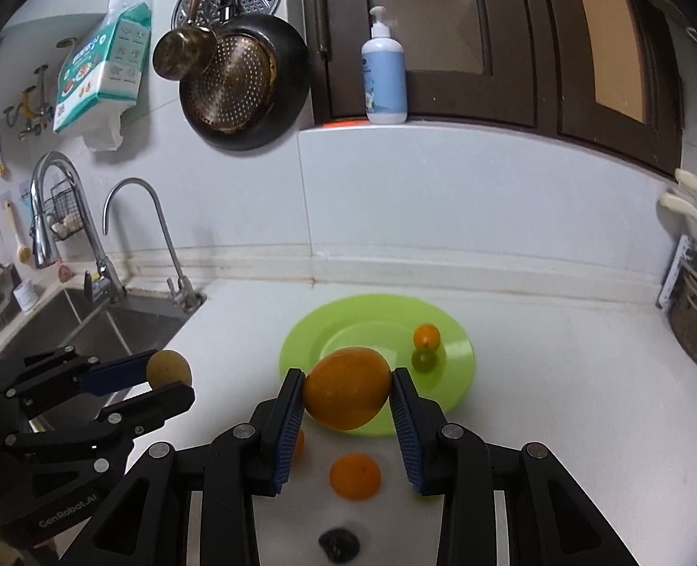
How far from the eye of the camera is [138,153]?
0.43 metres

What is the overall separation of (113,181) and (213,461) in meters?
0.71

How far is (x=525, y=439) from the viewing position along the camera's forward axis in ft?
0.70

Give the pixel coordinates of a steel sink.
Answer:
[91, 322]

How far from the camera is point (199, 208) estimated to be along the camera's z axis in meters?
0.48

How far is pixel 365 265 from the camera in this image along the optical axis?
18.01 inches

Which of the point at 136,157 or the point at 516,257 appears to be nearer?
the point at 516,257

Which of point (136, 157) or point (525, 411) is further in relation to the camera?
point (136, 157)

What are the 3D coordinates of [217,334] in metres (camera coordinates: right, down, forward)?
(-0.190, 0.073, 0.386)

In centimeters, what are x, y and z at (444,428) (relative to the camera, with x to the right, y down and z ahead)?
(2.8, 4.2, 7.4)

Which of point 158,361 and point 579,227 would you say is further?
point 579,227

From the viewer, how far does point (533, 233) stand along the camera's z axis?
379 millimetres

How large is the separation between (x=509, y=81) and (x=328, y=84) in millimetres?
287

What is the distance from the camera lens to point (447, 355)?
1.010 feet

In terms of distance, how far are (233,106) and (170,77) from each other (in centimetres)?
11.4

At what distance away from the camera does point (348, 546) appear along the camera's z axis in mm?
140

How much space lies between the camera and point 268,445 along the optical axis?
7.0 cm

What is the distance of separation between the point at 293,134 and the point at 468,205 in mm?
271
